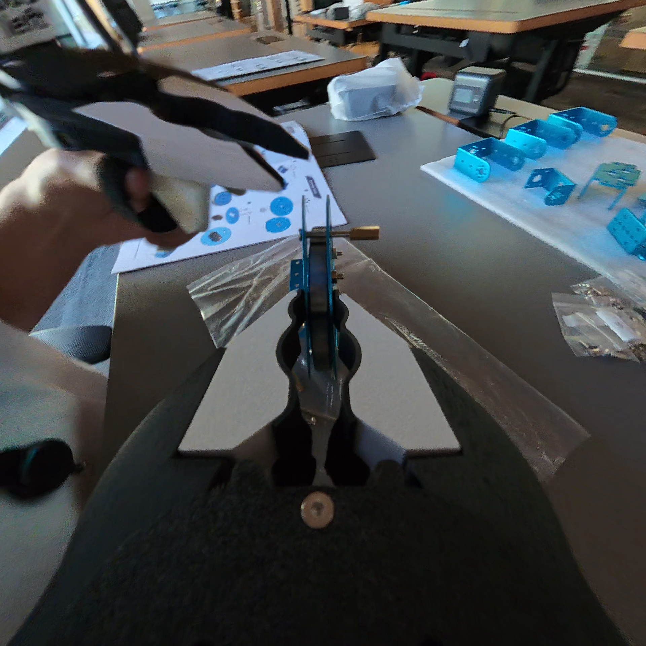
(1) nearer the camera? the printed sheet at (244, 216) or the grey table at (437, 244)
Answer in JSON.
Solution: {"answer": "grey table"}
(2) From the camera's point of view, is pixel (373, 326) more than 20cm away? Answer in JSON.
Solution: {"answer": false}
(3) which is deeper the brass standoff at (363, 232) or pixel (209, 262)
Answer in JSON.
Solution: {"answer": "pixel (209, 262)"}
(4) Camera-to-blue disc assembly at (316, 279) range in cm? Answer in JSON.
Solution: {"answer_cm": 12.9}
(5) In three-dimensional space, how far apart are the printed sheet at (244, 216) and the blue disc assembly at (316, 279) in cm? Answer in JSON.
Solution: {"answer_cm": 29.1}
(6) Guess how far the white foam tray at (545, 223) is from the lens. In cm, please. Answer in JSON.
Solution: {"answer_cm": 29.5}
(7) How far away from the viewer does pixel (48, 46) sit in cm? Answer in JSON.
Solution: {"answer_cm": 15.8}
